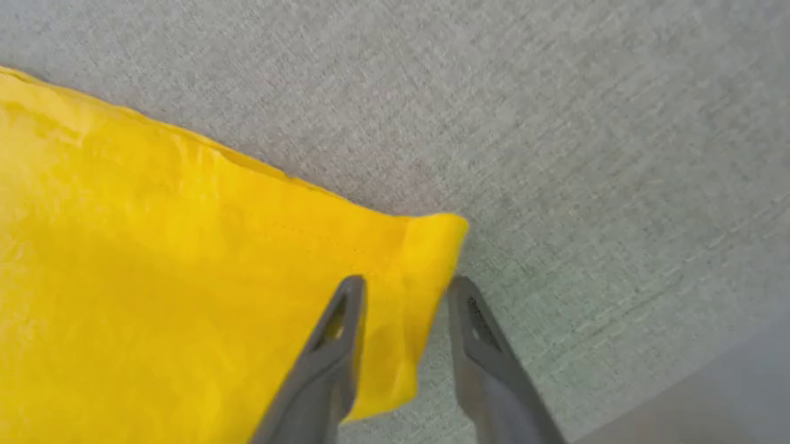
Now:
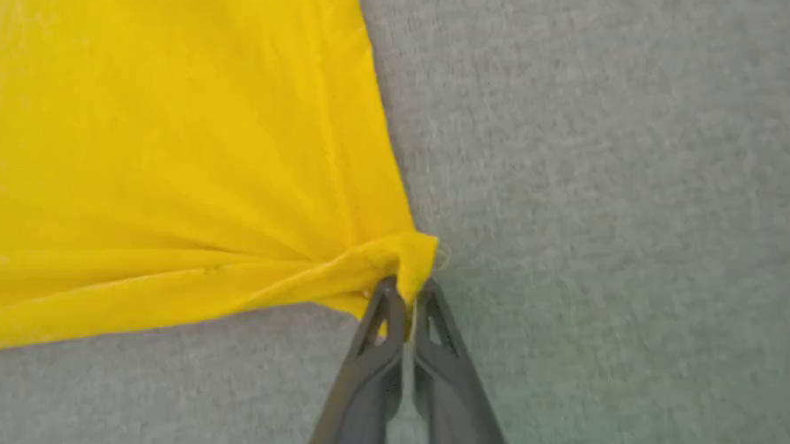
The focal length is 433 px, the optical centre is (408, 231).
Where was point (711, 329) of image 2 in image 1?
[310, 132]
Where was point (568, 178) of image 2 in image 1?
[195, 82]
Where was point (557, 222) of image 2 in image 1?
[197, 114]
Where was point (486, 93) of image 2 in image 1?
[133, 55]
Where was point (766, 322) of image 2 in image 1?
[342, 108]
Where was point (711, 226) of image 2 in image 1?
[287, 64]
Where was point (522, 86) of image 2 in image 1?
[152, 39]
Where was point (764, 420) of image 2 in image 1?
[368, 176]
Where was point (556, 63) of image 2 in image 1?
[168, 13]
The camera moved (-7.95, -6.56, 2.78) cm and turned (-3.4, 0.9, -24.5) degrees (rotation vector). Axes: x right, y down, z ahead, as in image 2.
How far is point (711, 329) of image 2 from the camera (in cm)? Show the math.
Match in image 1: (310, 132)
Lens distortion: small
Without the rotation = (310, 132) rotated by (3.4, -0.9, 24.5) degrees = (358, 71)
Disparity in x = 358 - 711 = -353 px
Pixels from centre = 358 - 408 = -50 px
Depth = (focal length * move right - pixels from centre * move ahead) / disparity = (433 * (-7.95) - (-50) * 2.78) / (-353) = (-3442.35 - (-139)) / (-353) = -3303.35 / (-353) = 9.4 cm
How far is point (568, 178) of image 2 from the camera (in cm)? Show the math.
Match in image 1: (195, 82)
Lens distortion: small
Without the rotation = (195, 82) rotated by (3.4, -0.9, 24.5) degrees = (270, -28)
Disparity in x = 270 - 568 = -298 px
Pixels from centre = 270 - 408 = -138 px
Depth = (focal length * move right - pixels from centre * move ahead) / disparity = (433 * (-7.95) - (-138) * 2.78) / (-298) = (-3442.35 - (-383.64)) / (-298) = -3058.71 / (-298) = 10.3 cm
